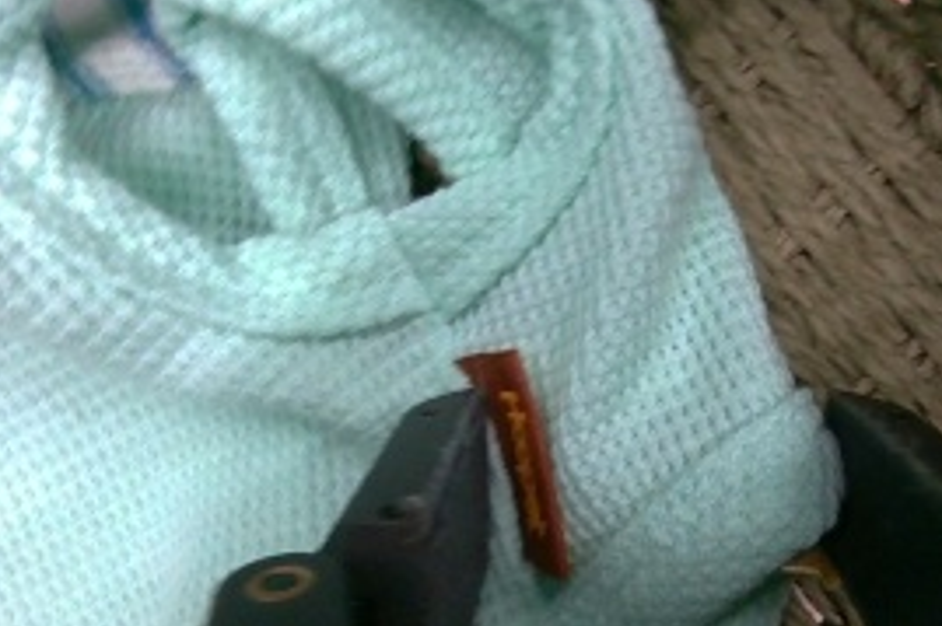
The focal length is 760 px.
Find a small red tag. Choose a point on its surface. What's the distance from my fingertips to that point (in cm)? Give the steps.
Where the fingertips would meet: pixel (653, 452), depth ~ 11.4 cm
Small red tag: pixel (530, 463), depth ~ 9.0 cm
Ahead = object depth - fingertip depth = 9.0 - 11.4 = -2.4 cm
Right of the fingertips ~ -1.6 cm
Down from the fingertips ~ 0.0 cm
Distance = sqrt(ahead**2 + right**2 + down**2) = sqrt((-2.4)**2 + (-1.6)**2 + 0.0**2) = 2.9 cm
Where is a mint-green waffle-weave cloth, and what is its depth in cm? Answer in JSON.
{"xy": [197, 365], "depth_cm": 8.8}
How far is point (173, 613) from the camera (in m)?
0.092
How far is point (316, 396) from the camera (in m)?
0.091
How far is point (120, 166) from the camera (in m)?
0.090
